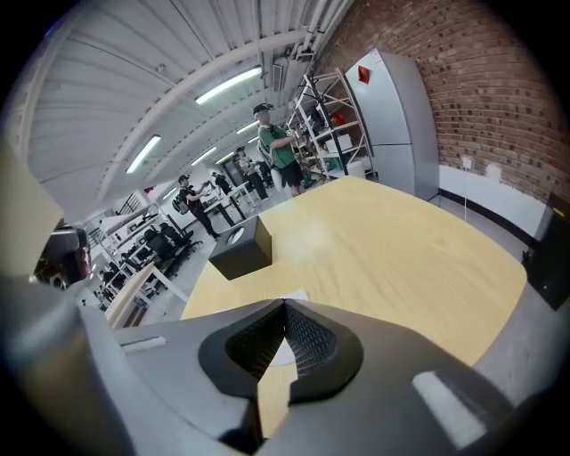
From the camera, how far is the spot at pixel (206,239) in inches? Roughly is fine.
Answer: 145
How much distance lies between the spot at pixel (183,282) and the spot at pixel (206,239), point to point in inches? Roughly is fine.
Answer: 73
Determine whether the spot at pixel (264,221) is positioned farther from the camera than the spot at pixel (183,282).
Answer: No.
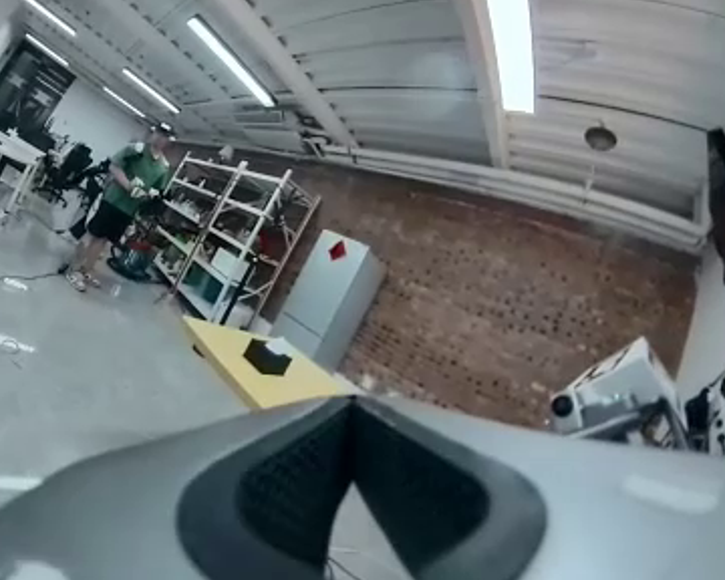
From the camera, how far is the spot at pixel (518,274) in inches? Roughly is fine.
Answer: 95
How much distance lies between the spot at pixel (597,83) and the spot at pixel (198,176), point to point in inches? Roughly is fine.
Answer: 210
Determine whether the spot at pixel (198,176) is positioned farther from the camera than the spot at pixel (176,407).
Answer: Yes.
